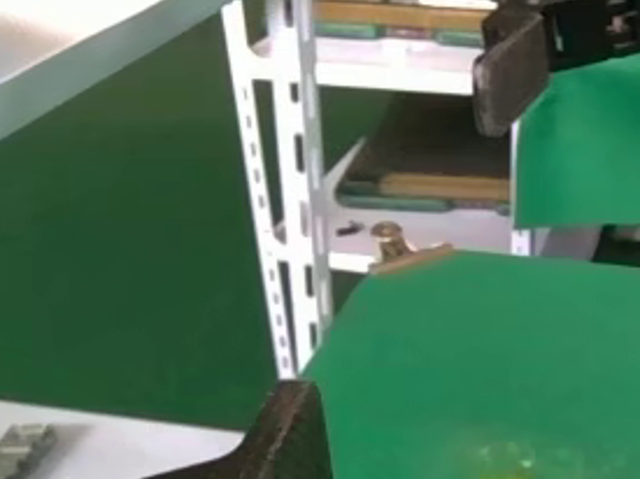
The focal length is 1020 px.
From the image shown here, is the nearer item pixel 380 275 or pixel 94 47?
pixel 94 47

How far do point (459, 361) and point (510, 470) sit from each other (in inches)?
4.74

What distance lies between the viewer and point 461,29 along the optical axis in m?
1.776

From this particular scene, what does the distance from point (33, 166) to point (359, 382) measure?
2.678 meters

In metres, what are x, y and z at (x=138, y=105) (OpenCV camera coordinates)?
(-0.556, -0.425, 3.606)

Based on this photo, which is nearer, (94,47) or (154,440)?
(94,47)

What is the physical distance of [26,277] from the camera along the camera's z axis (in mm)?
2677

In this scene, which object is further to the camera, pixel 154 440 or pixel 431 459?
pixel 154 440

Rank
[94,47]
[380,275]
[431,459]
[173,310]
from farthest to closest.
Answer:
[173,310]
[380,275]
[431,459]
[94,47]

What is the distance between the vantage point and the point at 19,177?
3.167m

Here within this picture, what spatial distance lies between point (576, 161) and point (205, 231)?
1.574 metres

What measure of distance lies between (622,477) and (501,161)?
4.681 feet

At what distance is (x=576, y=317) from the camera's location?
2.439 ft

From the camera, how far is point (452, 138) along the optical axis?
2.078m

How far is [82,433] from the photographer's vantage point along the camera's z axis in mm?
871

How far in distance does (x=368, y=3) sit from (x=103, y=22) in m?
1.391

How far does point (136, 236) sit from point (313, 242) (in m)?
2.157

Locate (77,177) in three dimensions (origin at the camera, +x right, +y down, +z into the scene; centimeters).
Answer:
(-65.2, -16.3, 314.9)

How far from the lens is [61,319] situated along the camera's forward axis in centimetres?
249.8

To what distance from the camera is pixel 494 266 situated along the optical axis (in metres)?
0.819

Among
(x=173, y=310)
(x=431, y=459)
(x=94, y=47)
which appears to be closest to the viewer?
(x=94, y=47)

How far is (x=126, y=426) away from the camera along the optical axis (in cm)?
87.5

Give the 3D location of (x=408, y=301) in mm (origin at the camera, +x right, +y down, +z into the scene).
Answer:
(69, 47, 779)
